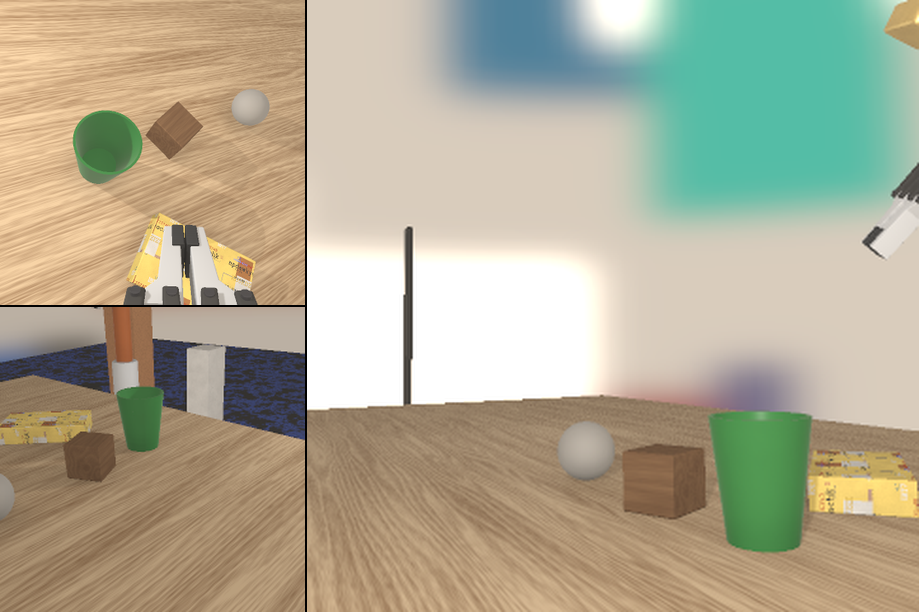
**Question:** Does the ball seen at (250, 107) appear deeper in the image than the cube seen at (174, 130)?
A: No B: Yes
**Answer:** B: Yes

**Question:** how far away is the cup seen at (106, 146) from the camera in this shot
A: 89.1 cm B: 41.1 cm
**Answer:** B: 41.1 cm

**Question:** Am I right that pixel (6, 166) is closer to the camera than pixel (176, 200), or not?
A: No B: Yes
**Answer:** B: Yes

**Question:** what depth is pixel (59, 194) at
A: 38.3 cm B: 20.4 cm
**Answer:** A: 38.3 cm

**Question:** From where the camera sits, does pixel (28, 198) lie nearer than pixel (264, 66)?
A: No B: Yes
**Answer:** B: Yes

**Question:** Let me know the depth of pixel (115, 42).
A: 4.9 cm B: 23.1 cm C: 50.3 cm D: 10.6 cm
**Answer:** C: 50.3 cm

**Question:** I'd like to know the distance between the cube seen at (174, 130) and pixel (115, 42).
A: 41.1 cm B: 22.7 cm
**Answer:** B: 22.7 cm

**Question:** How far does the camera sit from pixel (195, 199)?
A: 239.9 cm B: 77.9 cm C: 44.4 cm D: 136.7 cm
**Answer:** C: 44.4 cm

